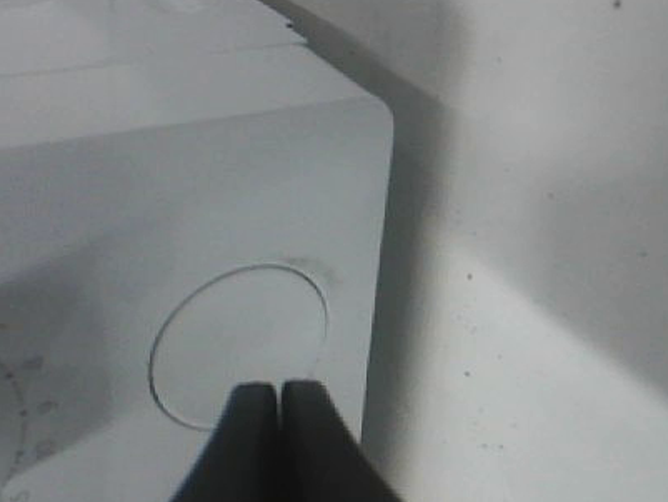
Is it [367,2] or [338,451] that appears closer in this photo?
[338,451]

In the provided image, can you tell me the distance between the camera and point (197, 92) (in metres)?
0.136

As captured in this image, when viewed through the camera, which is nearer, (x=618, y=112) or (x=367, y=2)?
(x=618, y=112)

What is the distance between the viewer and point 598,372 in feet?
0.453

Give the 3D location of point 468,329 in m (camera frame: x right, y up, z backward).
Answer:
(0.026, -0.015, -0.167)

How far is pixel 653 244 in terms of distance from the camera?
0.124 m

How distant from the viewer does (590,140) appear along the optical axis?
132 millimetres

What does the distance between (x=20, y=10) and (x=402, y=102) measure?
0.262 feet

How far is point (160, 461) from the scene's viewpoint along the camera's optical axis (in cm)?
14.9

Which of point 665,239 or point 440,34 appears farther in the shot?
point 440,34

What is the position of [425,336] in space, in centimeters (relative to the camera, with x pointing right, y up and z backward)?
(1.9, -1.8, -18.0)

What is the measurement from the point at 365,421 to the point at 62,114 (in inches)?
4.42

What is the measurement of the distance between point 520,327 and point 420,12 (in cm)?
6.3

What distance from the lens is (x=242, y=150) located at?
130 millimetres

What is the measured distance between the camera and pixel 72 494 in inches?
5.59

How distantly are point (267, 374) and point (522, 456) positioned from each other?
0.161 feet

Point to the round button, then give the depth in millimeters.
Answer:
(239, 341), 146 millimeters

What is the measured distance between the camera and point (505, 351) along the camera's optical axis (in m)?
0.158
